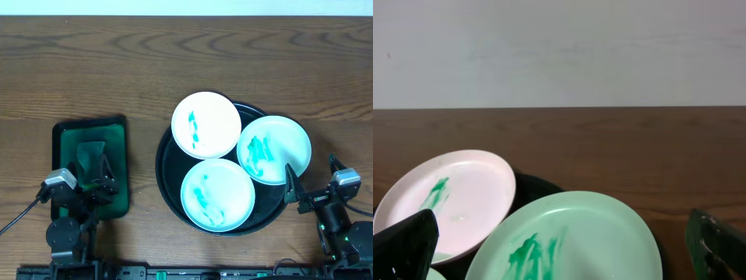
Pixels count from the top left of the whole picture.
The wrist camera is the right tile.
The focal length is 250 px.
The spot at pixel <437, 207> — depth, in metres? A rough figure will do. Around 0.34 m
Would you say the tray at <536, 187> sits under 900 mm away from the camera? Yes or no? Yes
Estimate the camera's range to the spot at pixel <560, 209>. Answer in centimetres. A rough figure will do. Around 31 cm
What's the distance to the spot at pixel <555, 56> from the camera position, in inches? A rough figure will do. Around 22 in
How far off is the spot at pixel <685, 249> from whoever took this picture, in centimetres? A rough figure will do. Around 27 cm
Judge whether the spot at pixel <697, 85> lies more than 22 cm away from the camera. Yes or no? Yes
